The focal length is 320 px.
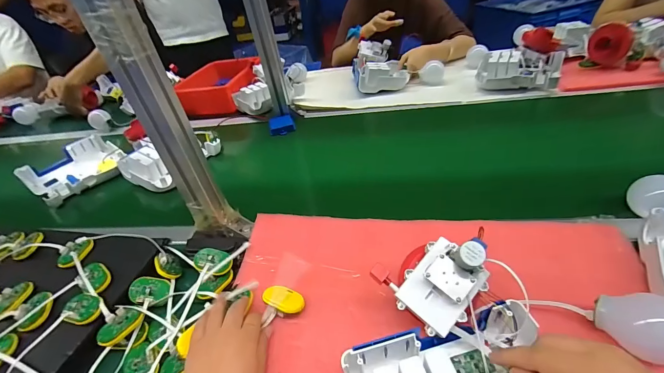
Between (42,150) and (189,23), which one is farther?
(189,23)

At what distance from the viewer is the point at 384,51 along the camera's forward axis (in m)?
1.012

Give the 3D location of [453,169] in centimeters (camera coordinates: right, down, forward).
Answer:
(34.0, -4.7, 90.0)

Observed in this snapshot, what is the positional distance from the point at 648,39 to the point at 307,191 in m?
0.985

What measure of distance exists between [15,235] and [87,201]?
0.606 ft

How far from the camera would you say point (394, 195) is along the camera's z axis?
98.3 cm

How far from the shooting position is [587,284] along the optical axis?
37.2 centimetres

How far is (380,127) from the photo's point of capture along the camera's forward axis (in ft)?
3.315

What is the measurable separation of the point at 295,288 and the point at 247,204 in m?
0.603

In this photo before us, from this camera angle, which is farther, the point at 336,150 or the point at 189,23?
the point at 189,23

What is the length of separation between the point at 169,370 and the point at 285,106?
0.649m

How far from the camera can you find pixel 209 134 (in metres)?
0.792

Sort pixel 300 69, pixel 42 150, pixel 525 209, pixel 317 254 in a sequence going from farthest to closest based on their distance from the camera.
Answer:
pixel 42 150 → pixel 300 69 → pixel 525 209 → pixel 317 254

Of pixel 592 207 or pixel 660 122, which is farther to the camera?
pixel 660 122

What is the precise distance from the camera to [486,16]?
2.160 metres

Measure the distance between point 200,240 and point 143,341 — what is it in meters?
0.159

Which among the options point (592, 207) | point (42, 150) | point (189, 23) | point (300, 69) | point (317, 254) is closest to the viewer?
point (317, 254)

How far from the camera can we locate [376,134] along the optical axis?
102.0 cm

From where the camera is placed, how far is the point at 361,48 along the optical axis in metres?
1.022

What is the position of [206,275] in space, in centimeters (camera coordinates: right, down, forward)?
(-17.0, 12.0, 43.7)

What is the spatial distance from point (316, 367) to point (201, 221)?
285 mm

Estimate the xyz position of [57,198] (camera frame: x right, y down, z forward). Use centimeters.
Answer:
(-58.8, 2.7, 69.1)

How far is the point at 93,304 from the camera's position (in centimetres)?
41.3
